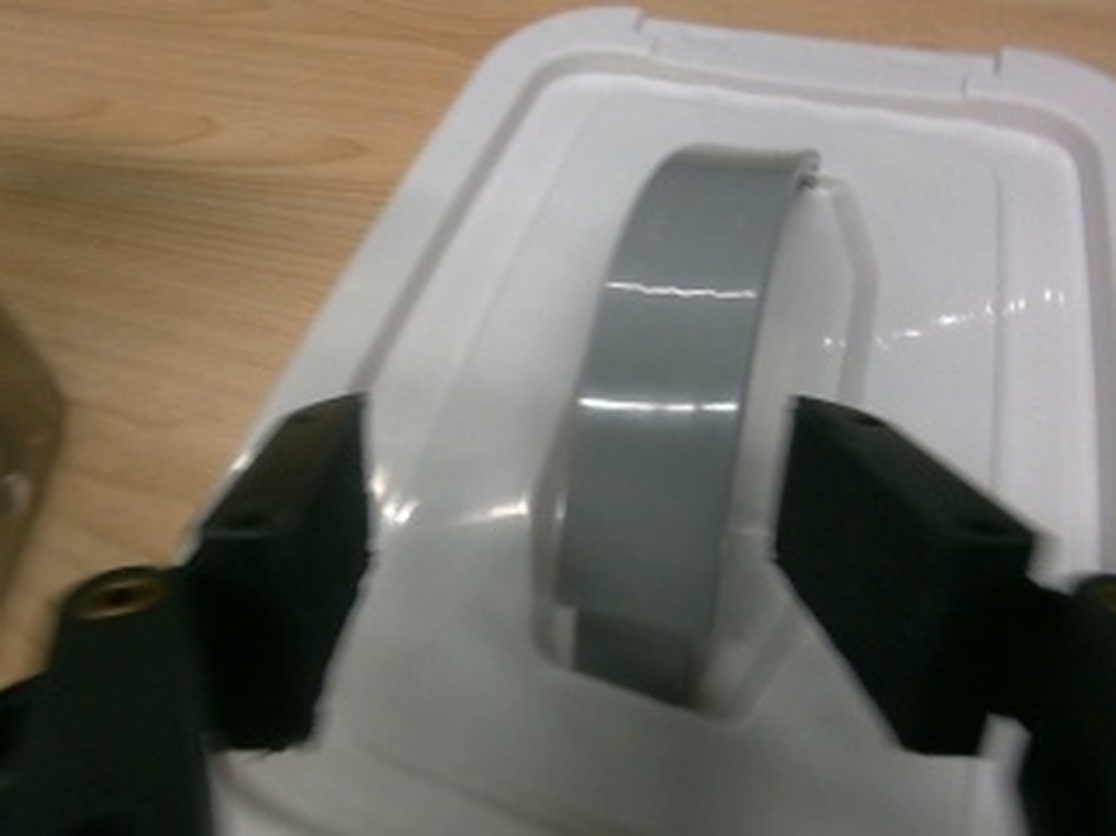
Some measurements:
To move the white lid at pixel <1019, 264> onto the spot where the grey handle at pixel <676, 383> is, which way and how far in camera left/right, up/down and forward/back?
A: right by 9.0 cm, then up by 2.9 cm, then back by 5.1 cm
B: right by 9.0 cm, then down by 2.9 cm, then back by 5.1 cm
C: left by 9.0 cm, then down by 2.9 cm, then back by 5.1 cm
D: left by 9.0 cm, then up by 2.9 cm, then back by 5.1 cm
C
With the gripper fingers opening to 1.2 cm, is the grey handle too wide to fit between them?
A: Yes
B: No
A
